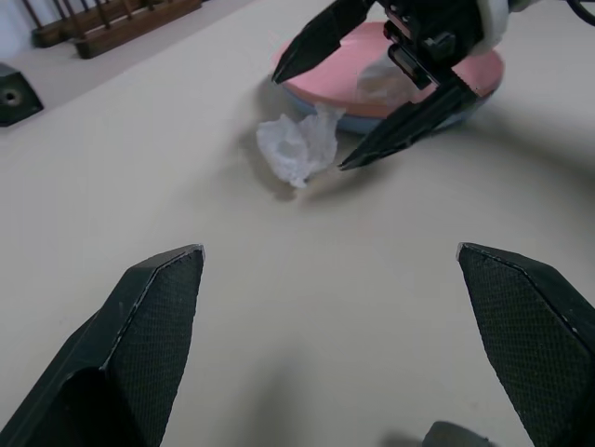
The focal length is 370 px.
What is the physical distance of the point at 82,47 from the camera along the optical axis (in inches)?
18.97

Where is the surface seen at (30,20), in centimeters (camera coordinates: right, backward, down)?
(-40.6, -53.6, -30.9)

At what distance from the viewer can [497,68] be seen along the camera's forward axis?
28.1 cm

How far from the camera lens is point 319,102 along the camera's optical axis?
0.272 meters

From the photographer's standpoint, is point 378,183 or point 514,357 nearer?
point 514,357

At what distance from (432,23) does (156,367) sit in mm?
210

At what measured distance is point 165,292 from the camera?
0.248ft

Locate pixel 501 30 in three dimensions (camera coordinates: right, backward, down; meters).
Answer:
(0.113, -0.201, -0.110)

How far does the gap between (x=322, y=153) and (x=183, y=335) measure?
197 millimetres

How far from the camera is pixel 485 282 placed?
8.7 cm

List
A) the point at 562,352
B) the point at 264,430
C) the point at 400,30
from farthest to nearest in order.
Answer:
1. the point at 400,30
2. the point at 264,430
3. the point at 562,352

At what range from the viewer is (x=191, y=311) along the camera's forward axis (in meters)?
0.090

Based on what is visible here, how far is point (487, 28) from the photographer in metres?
0.199

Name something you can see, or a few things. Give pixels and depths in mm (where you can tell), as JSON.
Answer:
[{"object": "crumpled wrapper", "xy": [299, 147], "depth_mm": 256}, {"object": "blue plate", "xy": [358, 120]}]

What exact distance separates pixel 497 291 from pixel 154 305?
74 mm

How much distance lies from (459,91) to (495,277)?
0.493ft

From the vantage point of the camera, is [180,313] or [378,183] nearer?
[180,313]

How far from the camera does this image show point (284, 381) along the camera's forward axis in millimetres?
155
